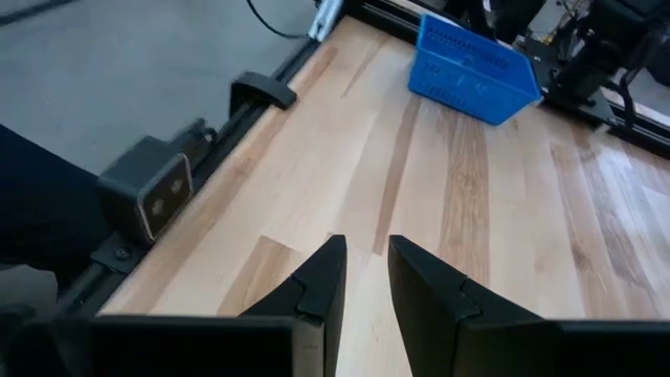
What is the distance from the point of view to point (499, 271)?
281 millimetres

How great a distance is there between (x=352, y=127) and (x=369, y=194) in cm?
8.5

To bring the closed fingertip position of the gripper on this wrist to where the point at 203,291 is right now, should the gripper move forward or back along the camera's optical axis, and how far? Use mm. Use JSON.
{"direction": "forward", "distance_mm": 95}

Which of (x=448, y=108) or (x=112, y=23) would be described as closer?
(x=448, y=108)

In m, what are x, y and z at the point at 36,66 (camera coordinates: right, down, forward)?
(-1.235, -0.515, 1.394)

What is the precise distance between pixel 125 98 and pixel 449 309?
1.67 meters

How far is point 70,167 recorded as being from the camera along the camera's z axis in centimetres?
46.9

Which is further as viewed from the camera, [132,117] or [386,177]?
[132,117]

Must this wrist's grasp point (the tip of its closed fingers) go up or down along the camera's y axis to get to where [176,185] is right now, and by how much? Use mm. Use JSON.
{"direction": "up", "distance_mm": 22}

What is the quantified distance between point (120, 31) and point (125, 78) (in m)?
0.38

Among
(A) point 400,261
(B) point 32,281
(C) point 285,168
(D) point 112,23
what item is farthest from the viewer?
(D) point 112,23

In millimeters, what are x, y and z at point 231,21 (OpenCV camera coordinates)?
(-617, -1011, 2016)

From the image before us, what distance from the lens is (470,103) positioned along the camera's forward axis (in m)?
0.41

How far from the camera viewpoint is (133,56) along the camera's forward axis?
1.59 metres

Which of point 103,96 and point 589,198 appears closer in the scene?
point 589,198

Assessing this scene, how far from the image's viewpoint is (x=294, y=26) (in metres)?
2.10

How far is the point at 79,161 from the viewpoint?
45.96 inches

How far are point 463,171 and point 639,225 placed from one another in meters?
0.22

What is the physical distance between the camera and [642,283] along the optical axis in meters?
0.32

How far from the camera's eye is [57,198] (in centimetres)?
42.8

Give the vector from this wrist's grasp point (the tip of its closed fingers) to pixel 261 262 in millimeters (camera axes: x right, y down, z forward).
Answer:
(-60, 29, 117)

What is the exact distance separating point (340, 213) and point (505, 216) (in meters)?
0.17

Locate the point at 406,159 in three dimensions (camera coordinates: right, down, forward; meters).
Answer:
(0.070, -0.031, 0.337)

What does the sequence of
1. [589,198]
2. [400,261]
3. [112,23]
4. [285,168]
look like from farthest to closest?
[112,23] > [589,198] > [285,168] > [400,261]

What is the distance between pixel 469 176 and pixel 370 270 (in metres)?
0.17

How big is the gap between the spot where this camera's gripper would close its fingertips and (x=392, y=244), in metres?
0.01

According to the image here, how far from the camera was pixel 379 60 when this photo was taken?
45.0cm
